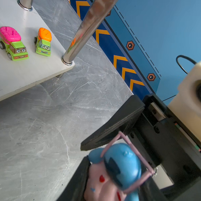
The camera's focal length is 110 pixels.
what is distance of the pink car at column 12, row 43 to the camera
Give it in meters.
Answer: 0.216 meters
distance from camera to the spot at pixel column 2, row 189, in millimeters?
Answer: 210 millimeters
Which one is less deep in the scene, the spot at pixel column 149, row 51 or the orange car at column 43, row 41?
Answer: The orange car at column 43, row 41
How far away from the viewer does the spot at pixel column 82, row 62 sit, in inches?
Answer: 17.9 inches
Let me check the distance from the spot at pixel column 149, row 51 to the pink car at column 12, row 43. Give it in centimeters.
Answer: 54.0 centimeters
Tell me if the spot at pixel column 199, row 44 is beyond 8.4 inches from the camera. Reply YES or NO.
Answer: YES
